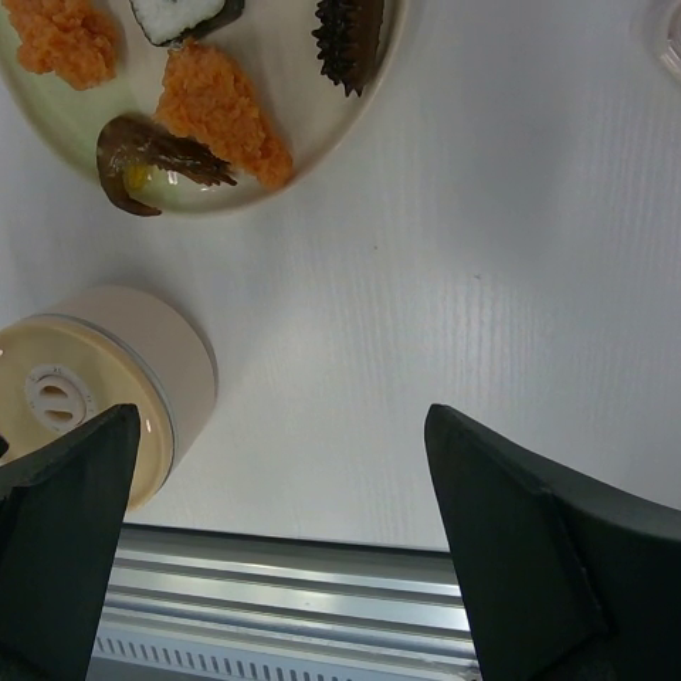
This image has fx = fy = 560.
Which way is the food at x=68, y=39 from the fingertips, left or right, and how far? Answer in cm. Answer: left: 9.0 centimetres
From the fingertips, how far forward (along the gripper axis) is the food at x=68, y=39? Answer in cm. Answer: 17.0 centimetres
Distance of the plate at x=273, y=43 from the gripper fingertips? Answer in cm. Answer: 18.0 centimetres
